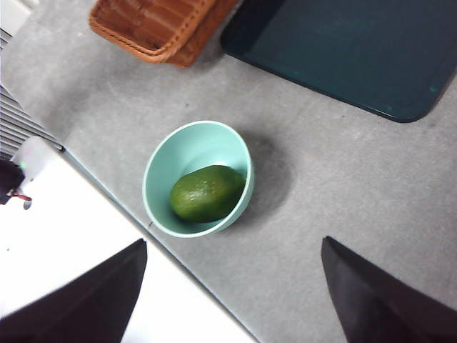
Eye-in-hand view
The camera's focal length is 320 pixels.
Report the distance the bowl @ (186, 151) lies ahead of the fingertips along the gripper's heading.
A) 0.244 m
B) 0.350 m
A
pointing line of jaws within 0.051 m of the avocado @ (207, 192)
A) No
B) Yes
A
Find the left/right offset of the bowl @ (186, 151) relative to the tips of the gripper.
A) left by 0.054 m
B) right by 0.054 m
A
